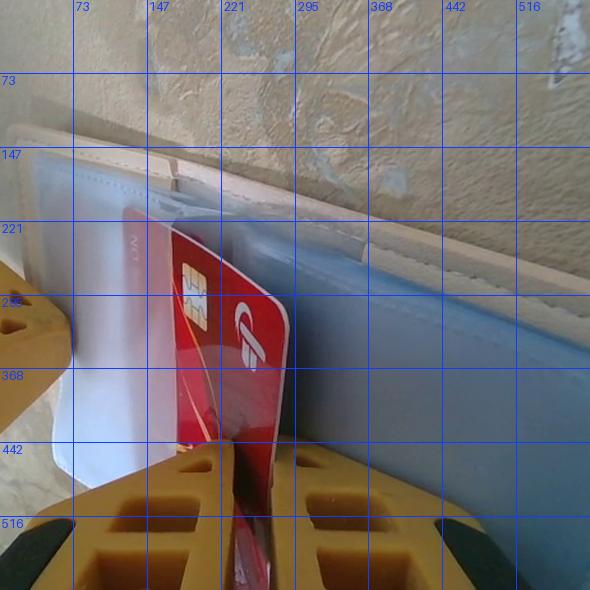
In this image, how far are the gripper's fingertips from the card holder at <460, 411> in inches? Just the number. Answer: 1.6
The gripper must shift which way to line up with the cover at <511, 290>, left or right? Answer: right
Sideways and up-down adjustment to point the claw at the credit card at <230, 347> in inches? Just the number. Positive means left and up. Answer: (0.2, 1.0)
